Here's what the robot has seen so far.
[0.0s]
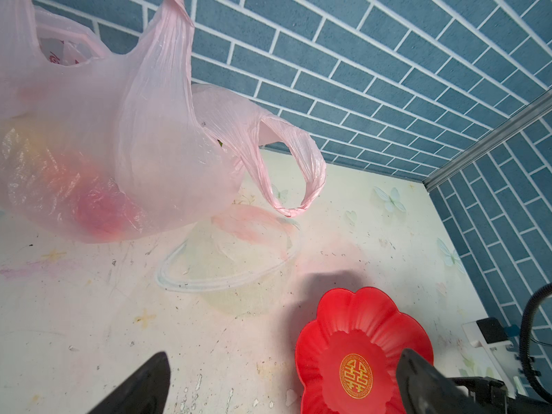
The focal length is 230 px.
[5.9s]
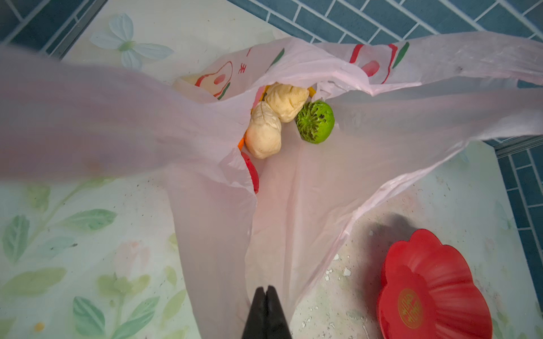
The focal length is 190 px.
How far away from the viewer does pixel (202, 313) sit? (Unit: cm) 12.8
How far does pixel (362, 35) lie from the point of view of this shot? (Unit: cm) 46.9
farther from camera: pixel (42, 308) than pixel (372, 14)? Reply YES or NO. NO
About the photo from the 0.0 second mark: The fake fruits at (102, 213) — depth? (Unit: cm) 29.6
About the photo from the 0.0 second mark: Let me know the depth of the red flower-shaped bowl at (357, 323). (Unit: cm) 38.9
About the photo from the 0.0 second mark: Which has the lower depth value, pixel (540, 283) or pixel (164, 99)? pixel (164, 99)
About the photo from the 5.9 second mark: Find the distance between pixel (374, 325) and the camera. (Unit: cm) 32.2
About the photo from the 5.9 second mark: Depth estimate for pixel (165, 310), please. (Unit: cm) 23.8
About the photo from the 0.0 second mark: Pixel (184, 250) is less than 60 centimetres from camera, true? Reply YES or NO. YES
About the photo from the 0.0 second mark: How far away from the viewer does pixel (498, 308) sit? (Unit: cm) 64.5
